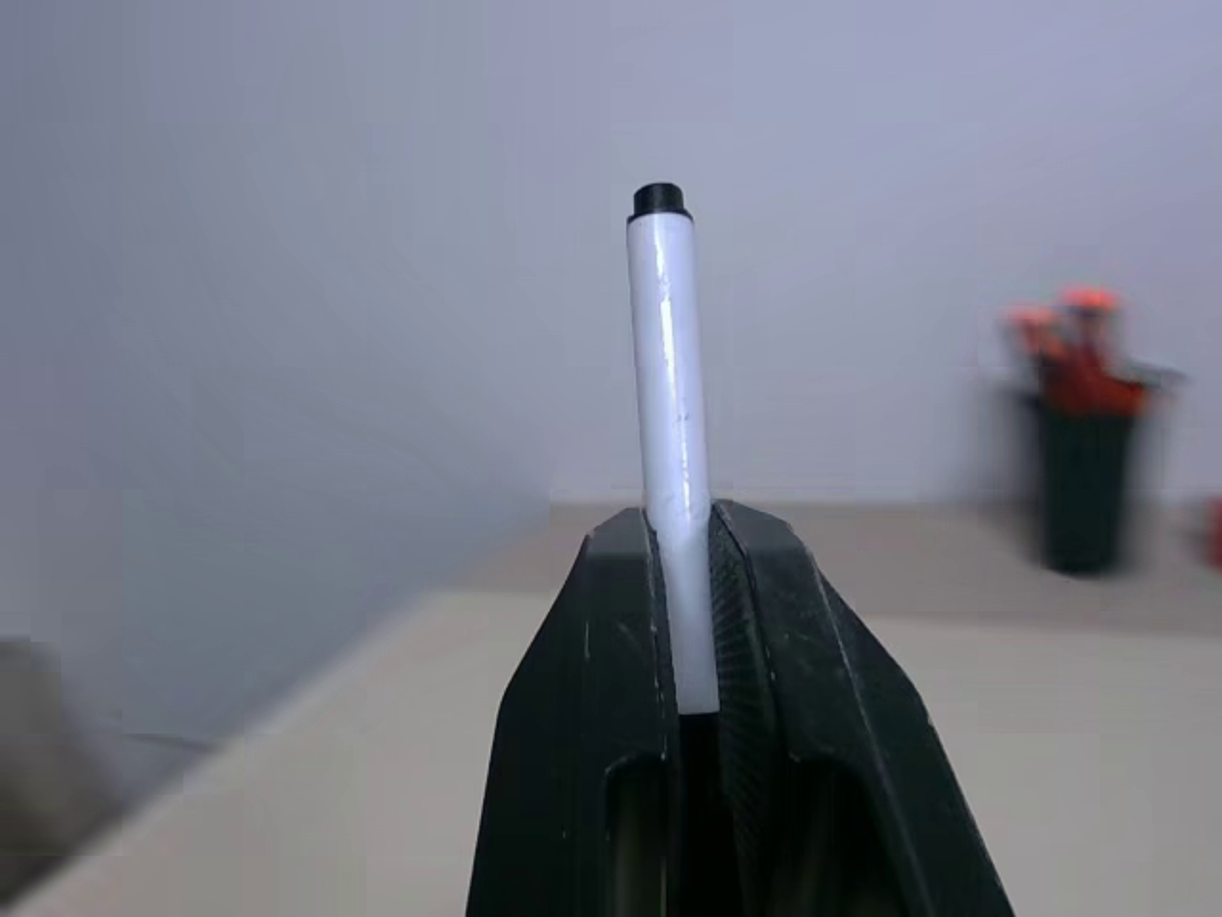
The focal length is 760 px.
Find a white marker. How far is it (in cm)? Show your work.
Pixel: (663, 383)
Opposite edges: (658, 207), (692, 714)
Span in the image = √((692 − 658)² + (714 − 207)²) = 508 px
Real span ≈ 6.7 cm
Depth = focal length × real span / span in the image = 760 × 6.7 / 508 = 10.0 cm
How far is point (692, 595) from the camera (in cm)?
9.1
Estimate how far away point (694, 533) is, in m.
0.094
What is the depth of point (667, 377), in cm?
10.1
